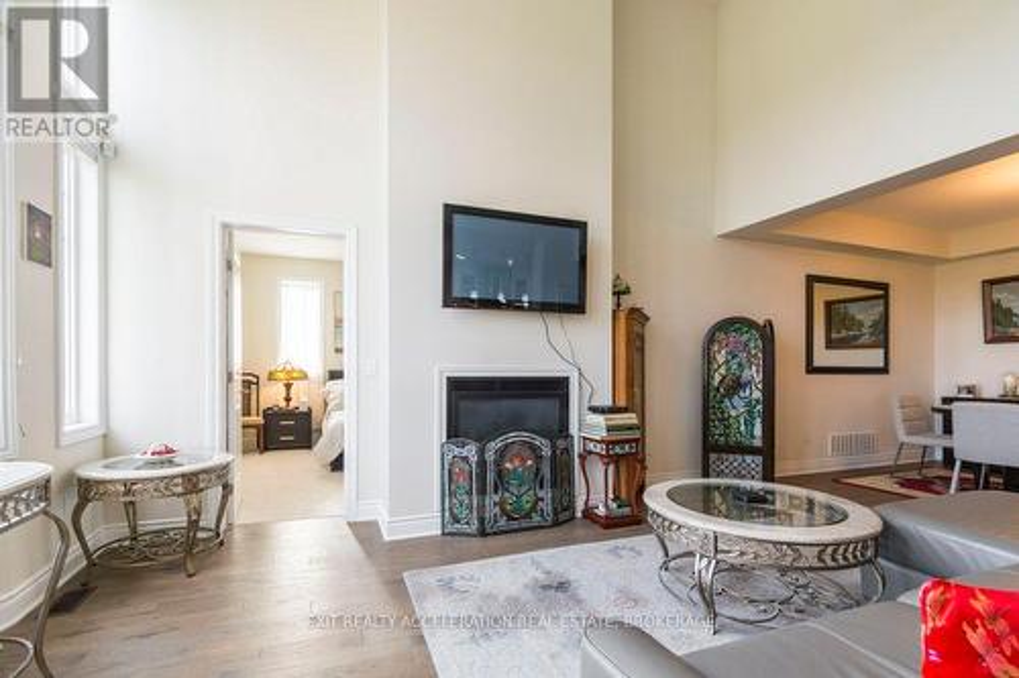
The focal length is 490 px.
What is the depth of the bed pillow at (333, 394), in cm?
585.0
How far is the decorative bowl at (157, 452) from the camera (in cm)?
264.3
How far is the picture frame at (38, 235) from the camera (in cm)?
225.0
